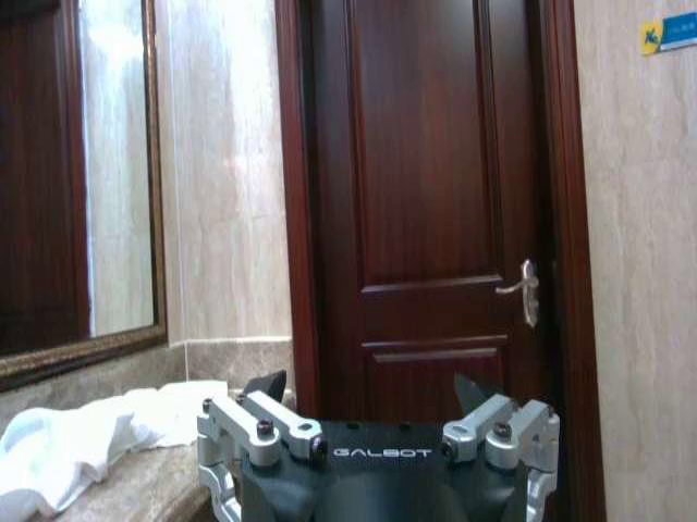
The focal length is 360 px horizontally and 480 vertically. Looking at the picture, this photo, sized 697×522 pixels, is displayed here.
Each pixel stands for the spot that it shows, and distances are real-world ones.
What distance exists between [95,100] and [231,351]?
82.5 centimetres

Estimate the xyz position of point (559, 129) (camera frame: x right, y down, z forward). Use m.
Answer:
(0.542, -0.266, 0.925)

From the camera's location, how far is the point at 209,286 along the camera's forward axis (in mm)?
1135

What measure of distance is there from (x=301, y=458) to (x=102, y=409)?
0.76 meters

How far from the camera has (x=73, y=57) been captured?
1.24 m

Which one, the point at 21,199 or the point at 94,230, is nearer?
the point at 94,230

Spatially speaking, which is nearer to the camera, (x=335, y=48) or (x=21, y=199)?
(x=335, y=48)

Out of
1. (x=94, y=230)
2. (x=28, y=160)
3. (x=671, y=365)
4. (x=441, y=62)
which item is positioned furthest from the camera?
(x=28, y=160)

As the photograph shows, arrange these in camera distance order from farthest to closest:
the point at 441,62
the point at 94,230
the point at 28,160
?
1. the point at 28,160
2. the point at 94,230
3. the point at 441,62

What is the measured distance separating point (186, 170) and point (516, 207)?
3.413ft

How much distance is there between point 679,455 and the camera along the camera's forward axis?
87.6 centimetres

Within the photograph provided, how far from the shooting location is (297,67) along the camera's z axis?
106.8 cm

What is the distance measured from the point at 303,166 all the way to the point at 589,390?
2.954 feet

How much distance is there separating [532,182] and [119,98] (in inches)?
53.67

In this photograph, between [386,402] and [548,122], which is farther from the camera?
[386,402]

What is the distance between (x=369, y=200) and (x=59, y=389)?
0.86 meters

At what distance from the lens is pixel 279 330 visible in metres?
1.09

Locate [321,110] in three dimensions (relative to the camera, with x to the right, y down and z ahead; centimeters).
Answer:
(-10.2, -38.2, 117.0)

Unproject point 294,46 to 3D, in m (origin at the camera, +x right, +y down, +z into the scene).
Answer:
(-0.176, -0.496, 1.069)

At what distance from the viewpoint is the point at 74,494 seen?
575mm

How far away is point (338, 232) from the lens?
1.16 m

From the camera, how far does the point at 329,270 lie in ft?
3.81

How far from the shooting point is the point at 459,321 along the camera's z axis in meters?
1.08
